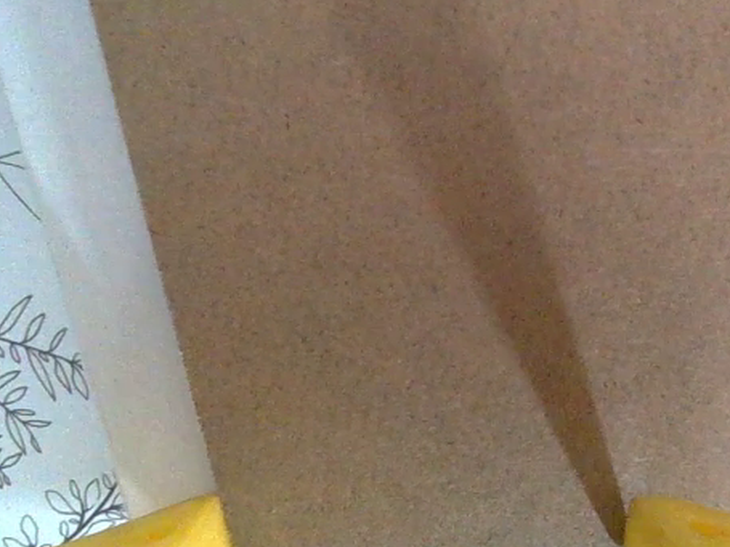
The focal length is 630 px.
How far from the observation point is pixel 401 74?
0.291ft

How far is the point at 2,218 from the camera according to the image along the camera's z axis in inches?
4.11

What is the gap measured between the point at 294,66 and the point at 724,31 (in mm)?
62

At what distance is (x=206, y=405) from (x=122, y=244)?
1.16 inches

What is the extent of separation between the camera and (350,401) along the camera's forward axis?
96 mm

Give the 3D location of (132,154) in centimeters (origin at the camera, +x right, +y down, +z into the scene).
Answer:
(-3.2, -1.6, 9.1)

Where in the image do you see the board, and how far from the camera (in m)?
(551, 154), 0.090 m

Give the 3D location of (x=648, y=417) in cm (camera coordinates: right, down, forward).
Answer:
(4.5, 2.3, 9.4)

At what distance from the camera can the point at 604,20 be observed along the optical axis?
3.38 inches

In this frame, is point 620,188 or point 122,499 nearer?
point 620,188

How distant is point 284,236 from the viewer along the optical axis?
92 mm

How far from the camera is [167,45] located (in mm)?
89

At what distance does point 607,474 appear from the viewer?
0.315 ft

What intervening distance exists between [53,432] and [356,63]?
0.079 metres

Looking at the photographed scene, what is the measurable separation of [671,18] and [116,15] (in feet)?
0.251

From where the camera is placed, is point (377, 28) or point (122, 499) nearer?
point (377, 28)

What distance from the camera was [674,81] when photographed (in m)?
0.087
